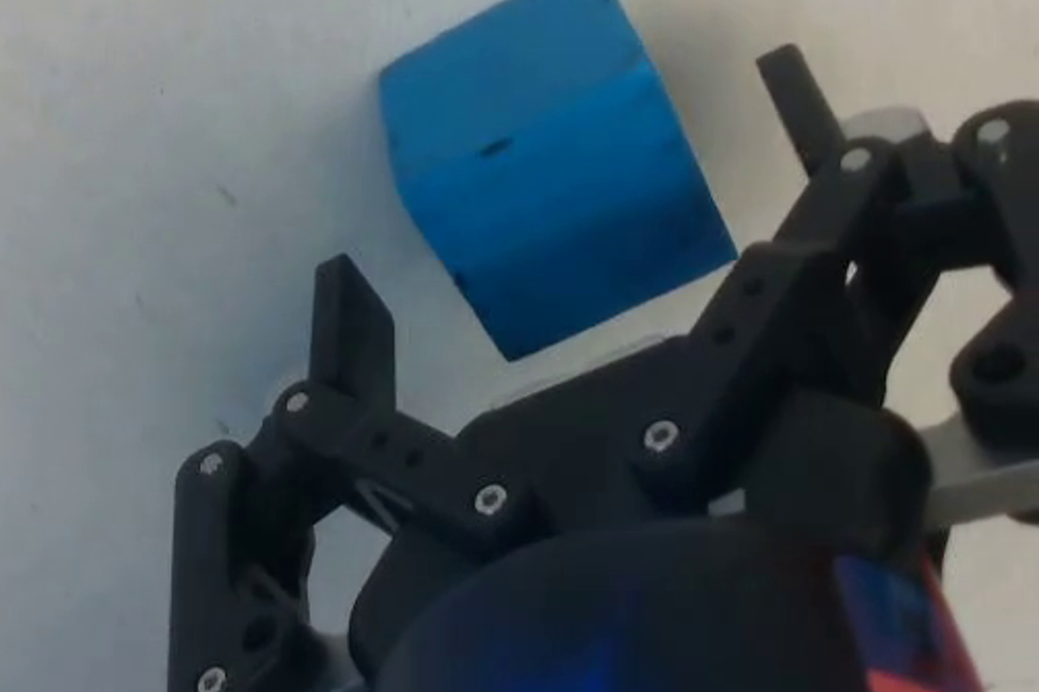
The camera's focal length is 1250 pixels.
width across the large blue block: 4.9cm
